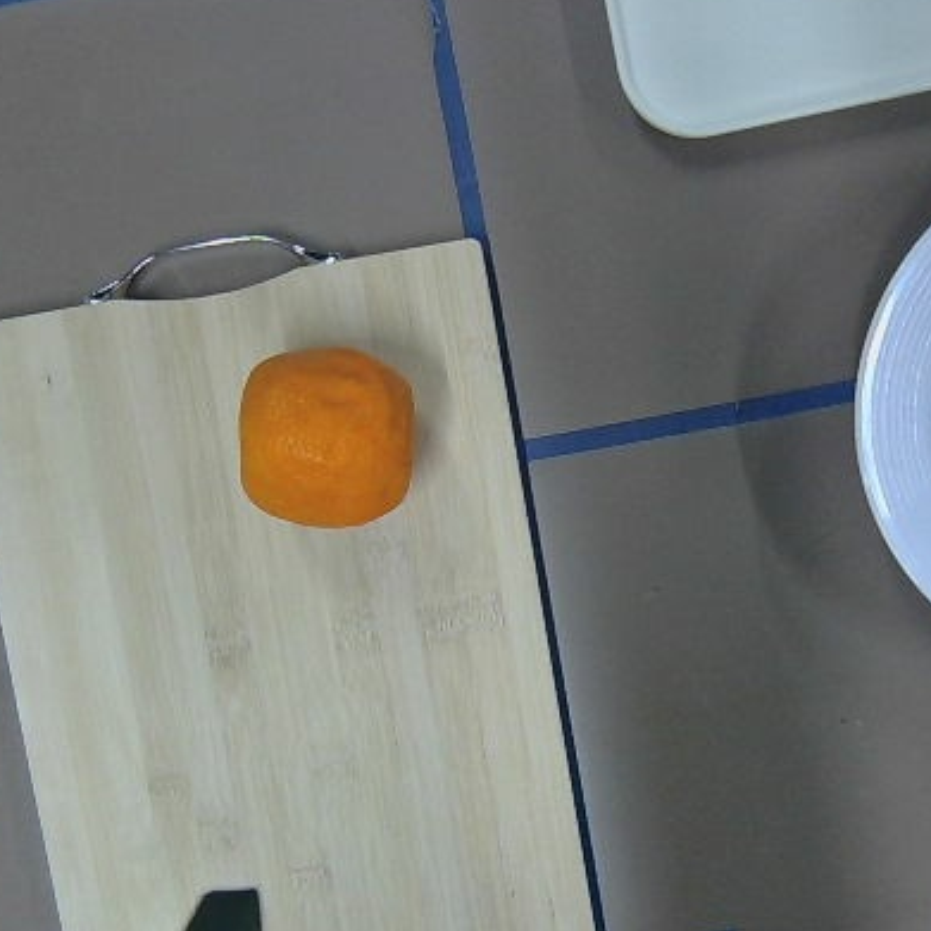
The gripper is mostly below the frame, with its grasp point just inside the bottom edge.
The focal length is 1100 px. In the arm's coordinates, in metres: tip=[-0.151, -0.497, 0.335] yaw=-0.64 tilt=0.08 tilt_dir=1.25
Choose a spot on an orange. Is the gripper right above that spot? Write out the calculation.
Orange: at (327, 439)
Where the gripper would land: (558, 622)
Offset right in the picture: about -0.087 m
Offset up in the picture: about 0.081 m
Picture right, in the arm's axes = (cos(yaw), sin(yaw)) = (cos(-0.64), sin(-0.64)) = (0.802, -0.597)
Picture up, in the arm's axes = (-sin(yaw), cos(yaw)) = (0.597, 0.802)
Move = offset right * picture right + offset up * picture up = -0.087 * (0.802, -0.597) + 0.081 * (0.597, 0.802) = (-0.021, 0.117) m
Goal = tip + move = (-0.151, -0.497) + (-0.021, 0.117) = (-0.172, -0.380) m
Length of the move = sqrt((-0.021)^2 + 0.117^2) = 0.119 m
Lined up (within 0.02 m)? 0.119 >= 0.02, so no
